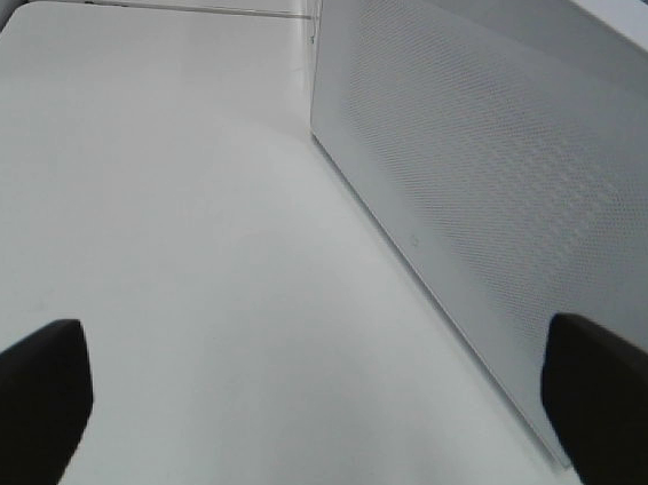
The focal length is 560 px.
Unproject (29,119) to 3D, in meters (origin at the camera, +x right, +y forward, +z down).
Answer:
(-0.272, 0.519, -0.114)

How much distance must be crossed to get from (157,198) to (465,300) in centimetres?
25.8

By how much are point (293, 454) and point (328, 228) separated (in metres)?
0.178

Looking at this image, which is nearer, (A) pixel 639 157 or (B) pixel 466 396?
(A) pixel 639 157

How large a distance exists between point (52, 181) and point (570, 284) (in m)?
0.403

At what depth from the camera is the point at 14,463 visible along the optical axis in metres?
0.095

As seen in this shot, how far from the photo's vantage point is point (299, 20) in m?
0.651

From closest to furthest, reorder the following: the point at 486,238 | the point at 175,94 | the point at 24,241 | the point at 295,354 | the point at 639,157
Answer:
the point at 639,157, the point at 486,238, the point at 295,354, the point at 24,241, the point at 175,94

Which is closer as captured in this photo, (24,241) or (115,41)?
(24,241)

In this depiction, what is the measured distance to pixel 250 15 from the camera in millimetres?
650

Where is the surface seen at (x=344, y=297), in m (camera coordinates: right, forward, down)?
(0.015, 0.415, 0.040)

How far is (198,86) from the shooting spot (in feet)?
1.850

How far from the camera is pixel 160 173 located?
1.590ft

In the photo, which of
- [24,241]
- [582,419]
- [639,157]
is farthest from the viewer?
[24,241]

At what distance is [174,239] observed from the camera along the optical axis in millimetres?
440

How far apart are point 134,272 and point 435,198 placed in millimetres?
224

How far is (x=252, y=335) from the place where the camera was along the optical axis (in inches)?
15.42

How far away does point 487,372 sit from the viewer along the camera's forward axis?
386 millimetres

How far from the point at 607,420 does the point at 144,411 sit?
30.8 centimetres

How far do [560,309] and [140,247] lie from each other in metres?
0.297

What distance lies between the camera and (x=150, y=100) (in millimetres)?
546

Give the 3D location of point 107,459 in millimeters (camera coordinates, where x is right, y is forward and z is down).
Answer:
(-125, 336, 125)
